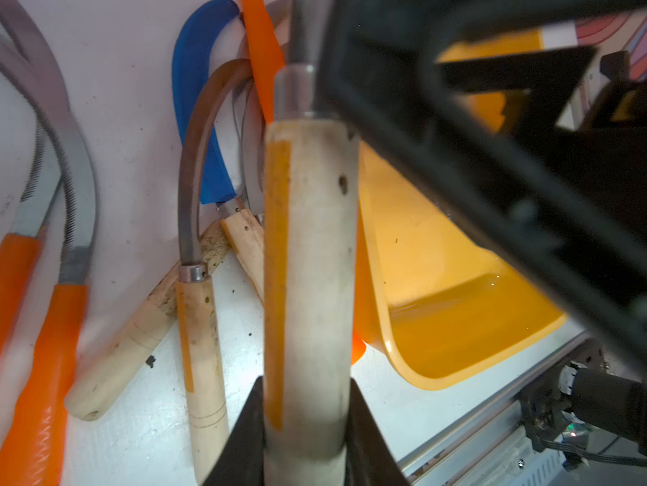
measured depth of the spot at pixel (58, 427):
13.7 cm.
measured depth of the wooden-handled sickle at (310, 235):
5.4 cm.
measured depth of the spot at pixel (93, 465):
15.3 cm.
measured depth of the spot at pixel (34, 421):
13.1 cm.
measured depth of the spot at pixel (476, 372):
21.3 cm.
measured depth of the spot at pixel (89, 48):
16.1 cm.
